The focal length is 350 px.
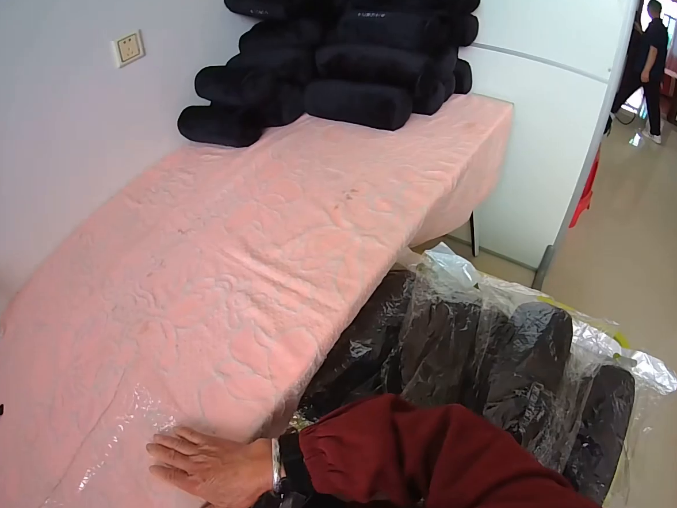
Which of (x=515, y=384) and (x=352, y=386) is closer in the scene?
(x=515, y=384)

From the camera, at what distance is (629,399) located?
0.427 metres

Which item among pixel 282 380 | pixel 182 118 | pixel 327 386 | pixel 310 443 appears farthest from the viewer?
pixel 182 118

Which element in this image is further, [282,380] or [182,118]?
[182,118]

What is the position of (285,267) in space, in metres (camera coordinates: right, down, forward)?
(-0.081, 0.020, 0.540)

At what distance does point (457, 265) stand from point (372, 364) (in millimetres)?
271

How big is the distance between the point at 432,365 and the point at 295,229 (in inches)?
12.42

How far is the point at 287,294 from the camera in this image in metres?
0.502

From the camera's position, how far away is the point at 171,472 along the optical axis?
1.034 ft

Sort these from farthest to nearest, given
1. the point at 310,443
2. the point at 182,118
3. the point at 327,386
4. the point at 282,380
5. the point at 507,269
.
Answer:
the point at 507,269, the point at 182,118, the point at 327,386, the point at 282,380, the point at 310,443

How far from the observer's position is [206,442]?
0.339 m

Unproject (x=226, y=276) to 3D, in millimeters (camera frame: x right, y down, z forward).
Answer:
(-179, 32, 545)

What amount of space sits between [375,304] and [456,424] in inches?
12.81

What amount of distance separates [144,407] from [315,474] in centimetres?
25.2

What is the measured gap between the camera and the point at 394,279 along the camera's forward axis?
25.09 inches

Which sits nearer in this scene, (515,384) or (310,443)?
(310,443)

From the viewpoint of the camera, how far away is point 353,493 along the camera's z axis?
0.283 metres

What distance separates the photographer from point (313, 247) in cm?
56.4

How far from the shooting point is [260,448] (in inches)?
12.41

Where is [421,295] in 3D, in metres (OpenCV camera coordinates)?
(0.146, 0.072, 0.609)

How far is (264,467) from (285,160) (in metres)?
0.642

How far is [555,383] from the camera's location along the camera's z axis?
431 mm

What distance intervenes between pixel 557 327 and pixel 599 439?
20.8 centimetres
